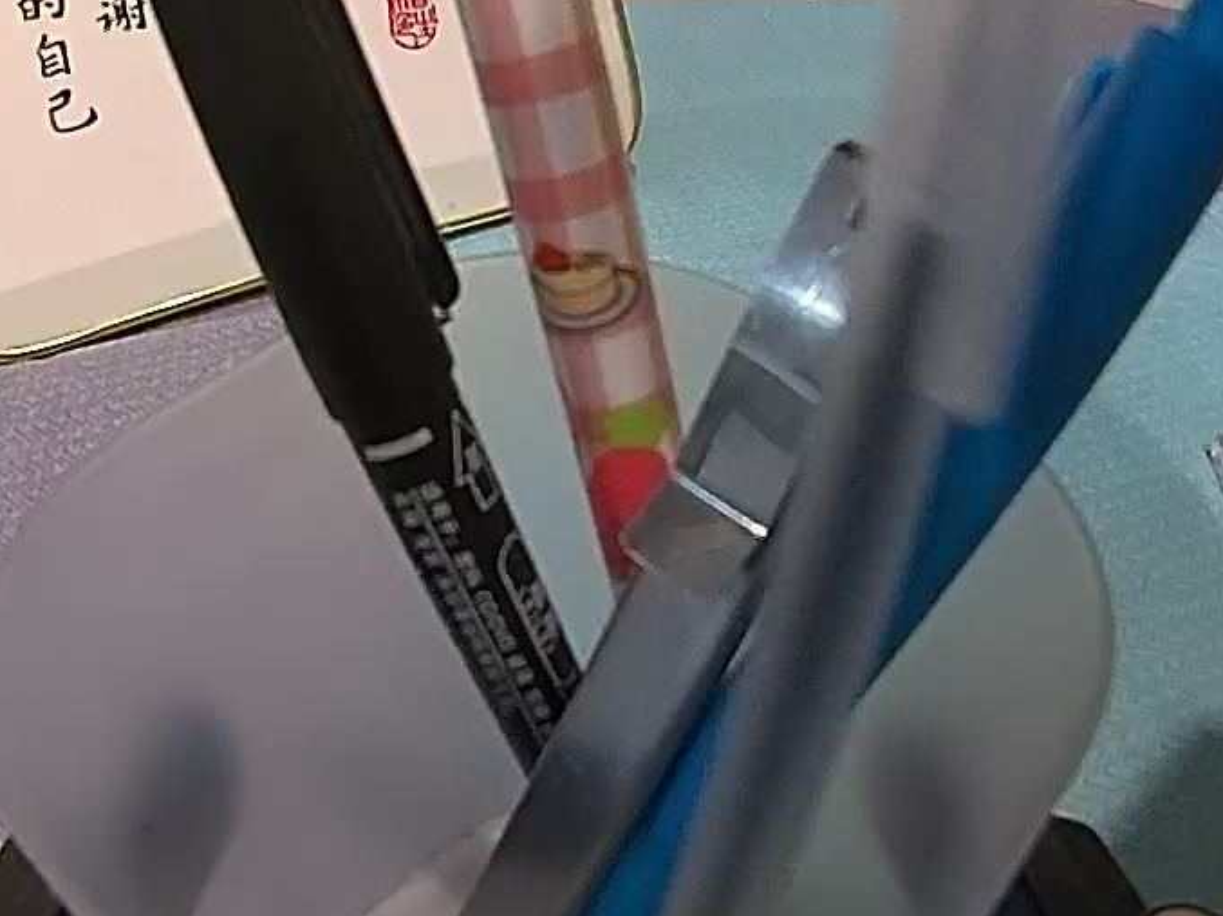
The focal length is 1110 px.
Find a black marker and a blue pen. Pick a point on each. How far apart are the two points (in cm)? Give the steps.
Black marker: at (345, 293), depth ≈ 8.0 cm
Blue pen: at (1084, 293), depth ≈ 6.2 cm
Offset across the image ≈ 4.8 cm
Depth offset = 8.0 − 6.2 = 1.8 cm
Total distance = √(offset across the image² + depth offset²) = √(4.8² + 1.8²) = 5.1 cm
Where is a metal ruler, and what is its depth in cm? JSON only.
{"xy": [669, 582], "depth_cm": 7.7}
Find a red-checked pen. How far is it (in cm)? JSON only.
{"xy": [551, 147], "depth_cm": 8.2}
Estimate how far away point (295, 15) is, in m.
0.073
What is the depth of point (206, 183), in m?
0.248
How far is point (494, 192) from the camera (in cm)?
27.7
